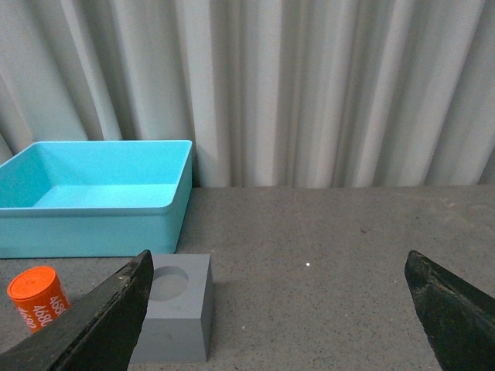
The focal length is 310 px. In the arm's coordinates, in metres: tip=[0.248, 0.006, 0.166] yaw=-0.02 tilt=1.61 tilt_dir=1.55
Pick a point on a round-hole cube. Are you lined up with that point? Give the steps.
Round-hole cube: at (182, 308)
Where the gripper would land if lowered straight down: below the picture
Offset right in the picture ≈ -0.079 m
Offset up in the picture ≈ 0.135 m
Picture right, in the arm's axes = (cos(yaw), sin(yaw)) = (cos(-0.02), sin(-0.02)) = (1.000, -0.020)
Picture up, in the arm's axes = (-sin(yaw), cos(yaw)) = (0.020, 1.000)
Move = offset right · picture right + offset up · picture up = -0.079 · (1.000, -0.020) + 0.135 · (0.020, 1.000) = (-0.076, 0.137) m
Target = tip + move = (0.248, 0.006) + (-0.076, 0.137) = (0.172, 0.143) m
Distance to move = √((-0.076)² + 0.137²) = 0.157 m
Lined up (within 0.02 m)? 0.157 ≥ 0.02, so no
